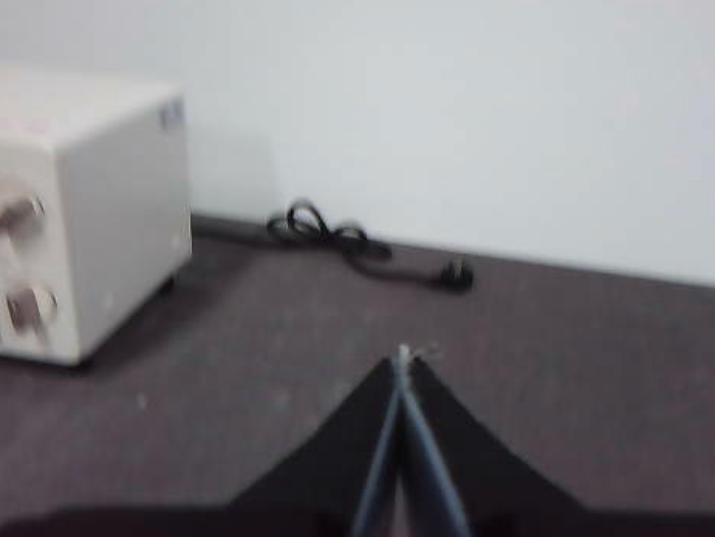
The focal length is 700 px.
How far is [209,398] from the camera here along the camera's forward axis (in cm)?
56.1

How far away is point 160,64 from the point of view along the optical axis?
2.705ft

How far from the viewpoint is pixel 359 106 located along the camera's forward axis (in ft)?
2.61

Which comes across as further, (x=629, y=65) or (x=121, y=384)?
(x=629, y=65)

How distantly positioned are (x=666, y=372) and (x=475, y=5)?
1.367 ft

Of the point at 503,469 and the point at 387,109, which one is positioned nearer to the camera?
the point at 503,469

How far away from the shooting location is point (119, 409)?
546 millimetres

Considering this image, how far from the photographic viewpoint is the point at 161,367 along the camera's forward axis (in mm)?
596

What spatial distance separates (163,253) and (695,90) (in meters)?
0.57

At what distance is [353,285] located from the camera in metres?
0.75

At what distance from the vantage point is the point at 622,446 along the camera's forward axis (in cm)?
53.2

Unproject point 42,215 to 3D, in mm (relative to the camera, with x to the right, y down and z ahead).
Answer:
(-216, -37, 498)

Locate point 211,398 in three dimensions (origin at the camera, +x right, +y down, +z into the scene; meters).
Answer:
(-0.114, 0.102, 0.561)

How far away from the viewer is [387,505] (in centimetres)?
11.7

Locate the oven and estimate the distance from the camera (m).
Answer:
(36,217), 0.499 m

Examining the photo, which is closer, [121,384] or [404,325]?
[121,384]

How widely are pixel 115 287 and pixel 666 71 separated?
580 mm

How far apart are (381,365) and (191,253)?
2.296ft
